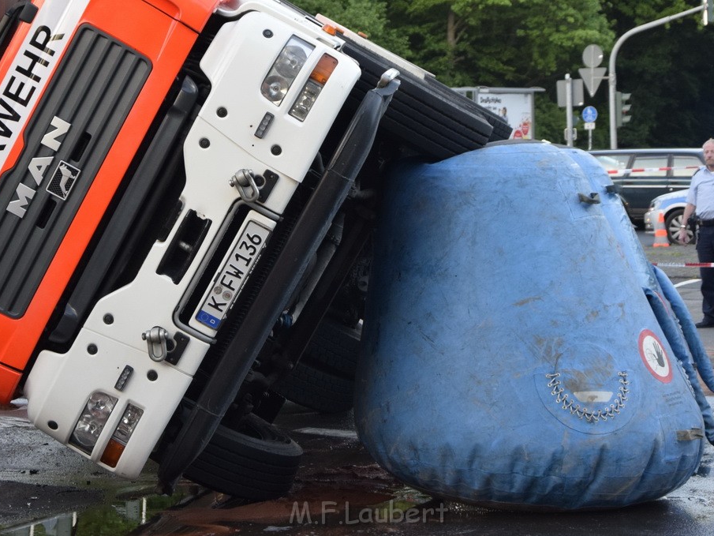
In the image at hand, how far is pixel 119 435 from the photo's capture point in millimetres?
4513

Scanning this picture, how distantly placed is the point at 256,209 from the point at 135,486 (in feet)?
6.51

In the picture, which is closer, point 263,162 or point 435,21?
point 263,162

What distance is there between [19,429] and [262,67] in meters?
3.60

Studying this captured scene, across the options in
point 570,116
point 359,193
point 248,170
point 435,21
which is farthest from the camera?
point 435,21

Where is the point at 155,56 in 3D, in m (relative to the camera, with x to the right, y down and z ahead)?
(-0.77, -0.81, 4.56)

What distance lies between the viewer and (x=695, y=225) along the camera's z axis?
471 inches

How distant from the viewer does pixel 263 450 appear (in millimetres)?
5113

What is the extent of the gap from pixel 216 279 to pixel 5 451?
267cm

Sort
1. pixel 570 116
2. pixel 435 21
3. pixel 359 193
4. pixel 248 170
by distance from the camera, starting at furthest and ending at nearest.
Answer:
pixel 435 21
pixel 570 116
pixel 359 193
pixel 248 170

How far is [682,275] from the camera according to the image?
53.0ft

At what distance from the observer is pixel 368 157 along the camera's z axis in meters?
5.53

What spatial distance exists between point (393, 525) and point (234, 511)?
741 millimetres

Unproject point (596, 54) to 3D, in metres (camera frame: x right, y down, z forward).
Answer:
(5.06, -4.51, 25.19)

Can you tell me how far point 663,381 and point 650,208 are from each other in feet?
59.5

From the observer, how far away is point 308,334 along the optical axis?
5.51m

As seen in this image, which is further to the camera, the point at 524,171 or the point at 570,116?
the point at 570,116

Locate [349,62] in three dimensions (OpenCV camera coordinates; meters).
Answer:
(-0.03, -0.79, 4.58)

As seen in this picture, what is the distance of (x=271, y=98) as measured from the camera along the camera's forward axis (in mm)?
4488

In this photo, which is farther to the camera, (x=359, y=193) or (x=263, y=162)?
(x=359, y=193)

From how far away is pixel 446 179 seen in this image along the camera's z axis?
5227 millimetres

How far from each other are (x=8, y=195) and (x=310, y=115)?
119 cm

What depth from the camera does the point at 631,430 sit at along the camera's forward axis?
474 cm
